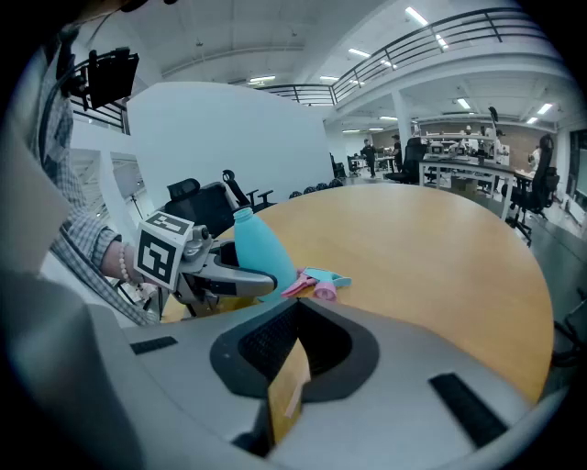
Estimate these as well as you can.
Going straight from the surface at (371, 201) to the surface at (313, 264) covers 383 mm.
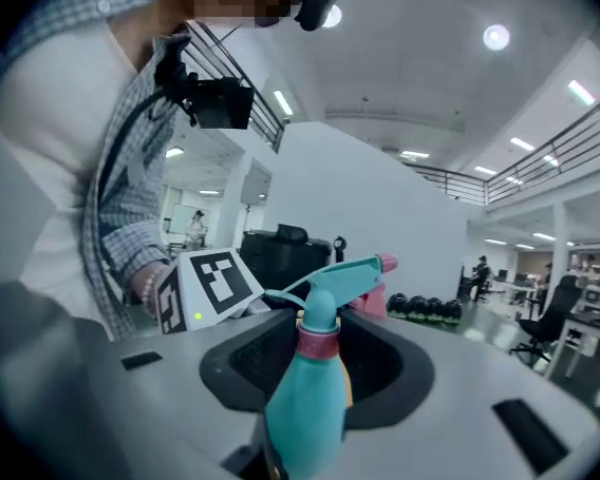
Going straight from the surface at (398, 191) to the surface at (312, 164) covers 1687 mm.
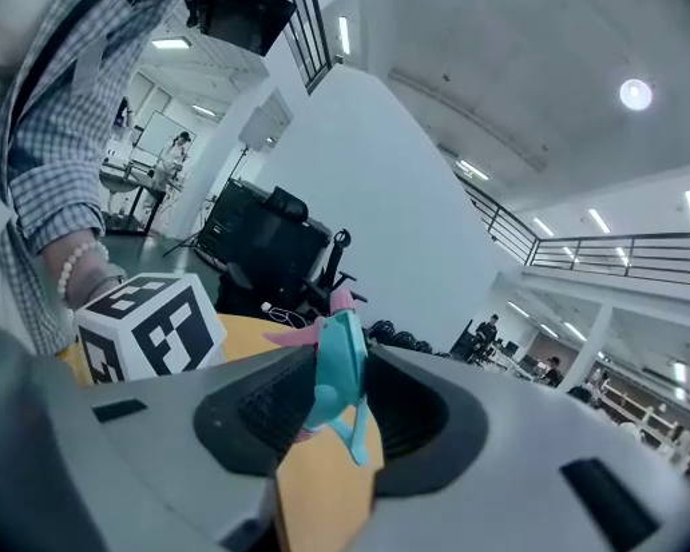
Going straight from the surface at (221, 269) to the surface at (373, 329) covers 2026 mm.
